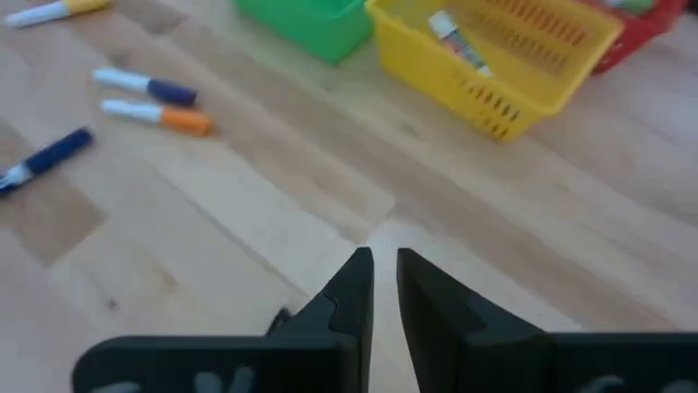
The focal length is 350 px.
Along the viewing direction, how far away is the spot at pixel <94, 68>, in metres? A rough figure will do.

0.30 metres

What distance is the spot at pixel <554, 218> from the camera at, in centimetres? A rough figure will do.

25 centimetres

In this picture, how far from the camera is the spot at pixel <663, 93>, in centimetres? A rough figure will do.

30 centimetres

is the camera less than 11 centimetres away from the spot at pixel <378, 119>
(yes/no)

no

